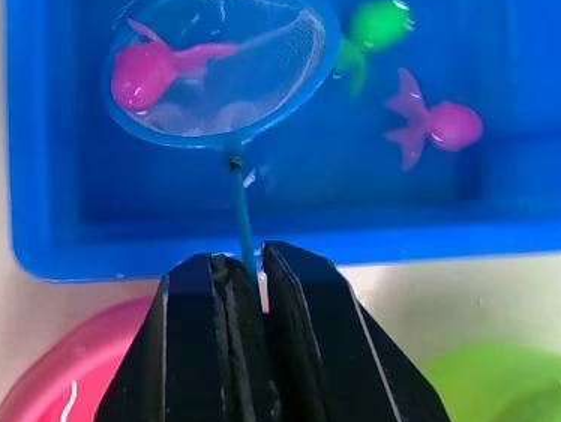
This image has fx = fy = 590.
What margin of depth does the surface at (452, 42) have over the surface at (41, 24)? Write numbers in words.
Answer: eight centimetres
Is the surface at (207, 53) more than 44 centimetres from where the picture was taken? Return a boolean.
Answer: false
How much distance lies between the surface at (207, 60) and the surface at (41, 24), point to point? Write numbers in words.
Answer: five centimetres
dist the surface at (452, 42) to the surface at (359, 33)? Write numbers in words.
Answer: four centimetres
How far into the scene is the surface at (207, 60), counting from the camera? Write numbers in words.
Answer: eighteen centimetres
Find the distance between the surface at (470, 201) and the surface at (308, 346). Write numbers in words.
Answer: twenty centimetres
From the camera's viewpoint, is the surface at (470, 201) closer in than the surface at (308, 346)? Return a boolean.
Answer: false
